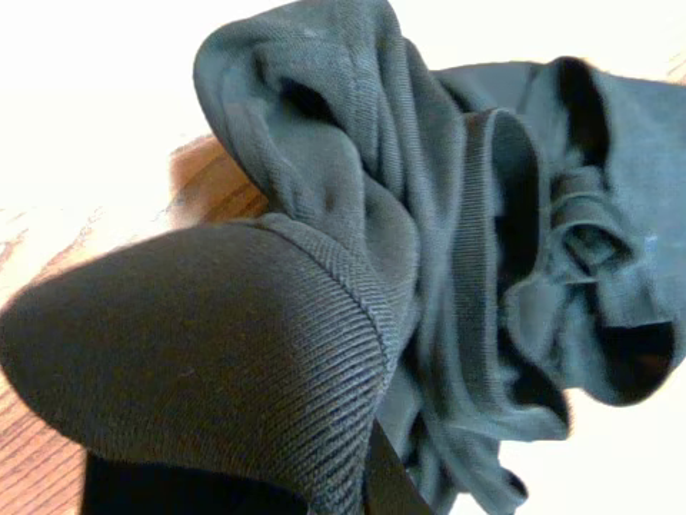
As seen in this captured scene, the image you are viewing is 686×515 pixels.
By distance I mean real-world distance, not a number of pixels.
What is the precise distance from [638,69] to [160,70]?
0.307 metres

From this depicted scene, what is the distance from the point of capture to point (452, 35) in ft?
0.880

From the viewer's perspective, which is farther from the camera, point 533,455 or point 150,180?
point 533,455

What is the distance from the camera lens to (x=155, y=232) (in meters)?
0.220

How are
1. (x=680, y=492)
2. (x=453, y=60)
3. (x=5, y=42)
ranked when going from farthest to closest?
1. (x=680, y=492)
2. (x=453, y=60)
3. (x=5, y=42)

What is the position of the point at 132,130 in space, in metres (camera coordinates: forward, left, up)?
(0.215, 0.099, 0.059)

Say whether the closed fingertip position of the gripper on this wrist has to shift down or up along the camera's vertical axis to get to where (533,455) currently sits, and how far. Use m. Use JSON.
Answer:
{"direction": "down", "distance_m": 0.094}

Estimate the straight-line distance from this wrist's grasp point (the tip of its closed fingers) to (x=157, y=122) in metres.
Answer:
0.180

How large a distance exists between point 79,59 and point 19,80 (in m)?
0.027

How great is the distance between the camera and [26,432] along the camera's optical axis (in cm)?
20.6

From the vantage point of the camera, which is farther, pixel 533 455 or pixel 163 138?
pixel 533 455

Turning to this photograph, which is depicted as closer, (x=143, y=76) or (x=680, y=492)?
(x=143, y=76)

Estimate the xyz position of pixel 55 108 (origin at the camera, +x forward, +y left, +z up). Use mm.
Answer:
(205, 129, 67)

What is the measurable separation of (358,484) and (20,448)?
0.698 feet

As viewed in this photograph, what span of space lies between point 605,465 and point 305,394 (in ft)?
1.095

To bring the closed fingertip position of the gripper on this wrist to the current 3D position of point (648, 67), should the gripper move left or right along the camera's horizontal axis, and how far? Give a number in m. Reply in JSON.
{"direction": "right", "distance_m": 0.212}

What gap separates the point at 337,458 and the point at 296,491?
1.0cm

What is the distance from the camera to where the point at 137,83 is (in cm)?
21.5

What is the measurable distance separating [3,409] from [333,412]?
8.01 inches

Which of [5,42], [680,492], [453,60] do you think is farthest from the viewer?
[680,492]

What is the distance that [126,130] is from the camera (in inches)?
8.45

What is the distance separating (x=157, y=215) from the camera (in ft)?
0.722

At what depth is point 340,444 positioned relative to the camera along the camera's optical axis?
7.0cm

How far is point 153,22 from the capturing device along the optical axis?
217mm

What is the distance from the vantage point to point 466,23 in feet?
0.890

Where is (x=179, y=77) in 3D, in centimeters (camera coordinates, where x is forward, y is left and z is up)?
(22.1, 7.9, 8.6)

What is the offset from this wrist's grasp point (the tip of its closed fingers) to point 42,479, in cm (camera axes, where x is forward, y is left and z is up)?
(11.3, 13.6, -6.7)
